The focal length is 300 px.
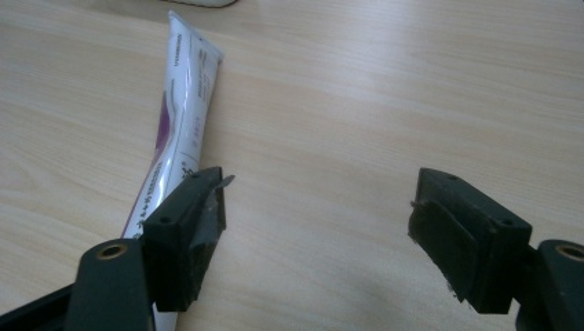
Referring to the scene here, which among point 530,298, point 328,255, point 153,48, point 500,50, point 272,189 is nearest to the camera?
point 530,298

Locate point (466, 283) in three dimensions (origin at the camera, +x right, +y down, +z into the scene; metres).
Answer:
(0.043, 0.029, 0.073)

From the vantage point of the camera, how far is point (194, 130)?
0.149 meters

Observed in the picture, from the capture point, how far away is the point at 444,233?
81mm

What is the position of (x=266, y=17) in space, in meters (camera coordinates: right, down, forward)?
(-0.022, -0.133, 0.269)

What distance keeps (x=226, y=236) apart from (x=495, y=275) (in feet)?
0.367

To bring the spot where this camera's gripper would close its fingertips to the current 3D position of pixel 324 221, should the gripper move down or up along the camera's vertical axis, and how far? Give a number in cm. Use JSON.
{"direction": "down", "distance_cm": 2.1}

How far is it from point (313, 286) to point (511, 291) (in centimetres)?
7.9

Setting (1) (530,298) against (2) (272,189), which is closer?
(1) (530,298)

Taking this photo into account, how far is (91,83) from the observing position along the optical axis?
22.4 cm

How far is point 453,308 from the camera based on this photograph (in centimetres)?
12.3

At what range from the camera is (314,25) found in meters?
0.257

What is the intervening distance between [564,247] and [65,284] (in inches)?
7.15

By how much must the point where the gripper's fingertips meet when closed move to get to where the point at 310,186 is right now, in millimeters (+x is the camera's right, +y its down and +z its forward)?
(1, 5, 49)

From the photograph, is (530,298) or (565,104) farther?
(565,104)

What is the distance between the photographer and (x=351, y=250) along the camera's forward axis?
0.459 feet

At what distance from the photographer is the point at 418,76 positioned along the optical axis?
21.1 centimetres

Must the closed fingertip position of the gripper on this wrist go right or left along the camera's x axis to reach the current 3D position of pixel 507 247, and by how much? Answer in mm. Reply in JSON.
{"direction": "right", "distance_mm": 39}

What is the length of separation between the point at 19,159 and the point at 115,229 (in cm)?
9.0

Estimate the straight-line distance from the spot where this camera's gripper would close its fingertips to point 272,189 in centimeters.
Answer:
5.3

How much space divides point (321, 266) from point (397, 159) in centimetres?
7.5

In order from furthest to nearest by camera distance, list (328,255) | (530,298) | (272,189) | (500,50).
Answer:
(500,50) → (272,189) → (328,255) → (530,298)

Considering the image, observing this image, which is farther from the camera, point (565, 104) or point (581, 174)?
point (565, 104)

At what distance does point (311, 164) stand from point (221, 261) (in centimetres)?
7.0

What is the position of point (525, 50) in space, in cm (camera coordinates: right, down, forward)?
(17.6, -8.6, 22.4)

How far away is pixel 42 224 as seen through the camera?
0.155m

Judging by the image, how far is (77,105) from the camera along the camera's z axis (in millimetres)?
209
